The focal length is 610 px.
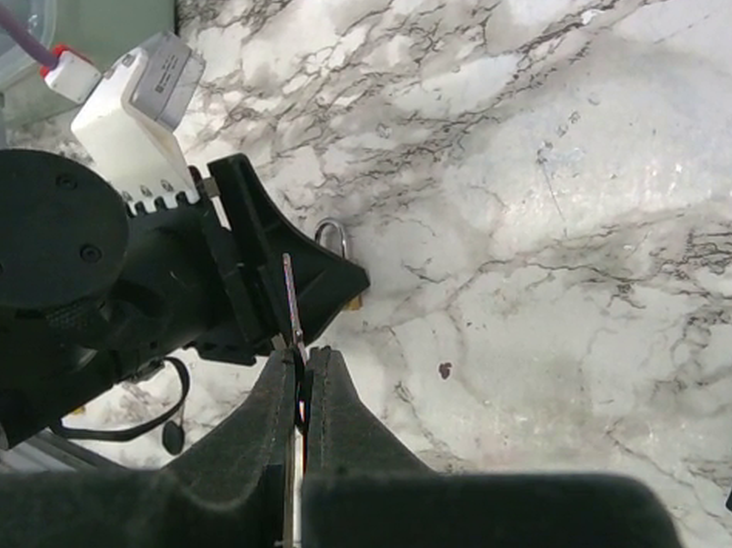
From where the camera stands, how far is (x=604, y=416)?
0.280 metres

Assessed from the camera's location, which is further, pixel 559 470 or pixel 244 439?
pixel 559 470

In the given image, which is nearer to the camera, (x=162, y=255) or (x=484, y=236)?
(x=162, y=255)

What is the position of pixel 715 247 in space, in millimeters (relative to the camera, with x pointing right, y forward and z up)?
(141, 249, 11)

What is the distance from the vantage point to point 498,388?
31.4cm

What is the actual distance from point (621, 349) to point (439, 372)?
0.099 m

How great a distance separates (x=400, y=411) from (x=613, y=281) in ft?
0.470

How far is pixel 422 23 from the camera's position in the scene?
1.106 feet

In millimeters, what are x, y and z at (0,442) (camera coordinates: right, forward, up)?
(-142, 227, -66)

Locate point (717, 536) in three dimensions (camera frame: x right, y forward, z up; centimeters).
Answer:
(14.4, 25.2, -10.8)

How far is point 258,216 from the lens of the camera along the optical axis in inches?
11.20

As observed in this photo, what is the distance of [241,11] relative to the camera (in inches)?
17.19

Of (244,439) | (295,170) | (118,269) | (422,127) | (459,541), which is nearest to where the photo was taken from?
(459,541)

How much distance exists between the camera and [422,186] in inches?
13.40

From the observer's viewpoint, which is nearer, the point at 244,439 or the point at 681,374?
the point at 244,439

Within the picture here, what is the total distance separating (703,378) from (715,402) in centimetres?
1.0

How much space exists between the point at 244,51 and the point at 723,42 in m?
0.307

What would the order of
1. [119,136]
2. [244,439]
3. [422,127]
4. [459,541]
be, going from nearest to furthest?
[459,541]
[244,439]
[119,136]
[422,127]

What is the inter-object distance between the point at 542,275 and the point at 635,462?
9.3cm

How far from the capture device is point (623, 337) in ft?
0.898

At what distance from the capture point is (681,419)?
0.849ft

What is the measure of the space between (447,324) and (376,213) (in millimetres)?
80

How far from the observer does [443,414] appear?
0.336 m
